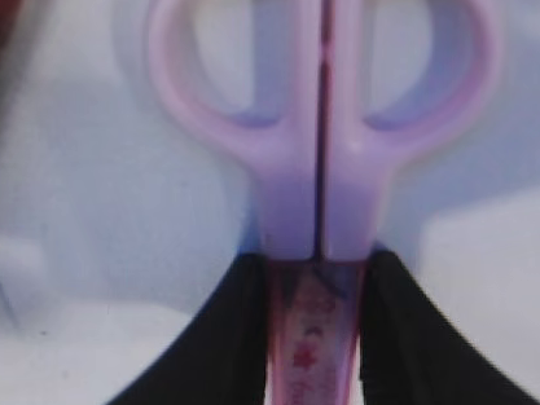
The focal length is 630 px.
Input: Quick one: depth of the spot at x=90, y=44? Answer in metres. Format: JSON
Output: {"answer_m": 0.100}
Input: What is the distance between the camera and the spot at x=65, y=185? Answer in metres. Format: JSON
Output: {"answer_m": 0.115}
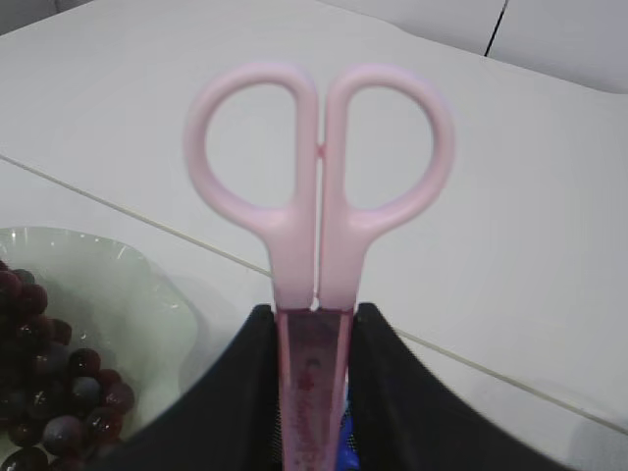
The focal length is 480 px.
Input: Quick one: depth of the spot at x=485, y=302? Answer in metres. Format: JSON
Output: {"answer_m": 0.402}
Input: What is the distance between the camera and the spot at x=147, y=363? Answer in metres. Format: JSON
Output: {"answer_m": 0.301}
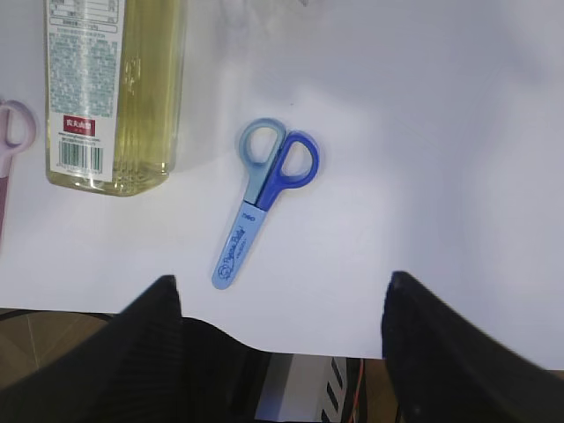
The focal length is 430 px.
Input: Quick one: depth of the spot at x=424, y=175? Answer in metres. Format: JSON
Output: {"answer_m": 0.267}
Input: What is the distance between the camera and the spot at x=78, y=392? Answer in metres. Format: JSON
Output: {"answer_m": 0.067}
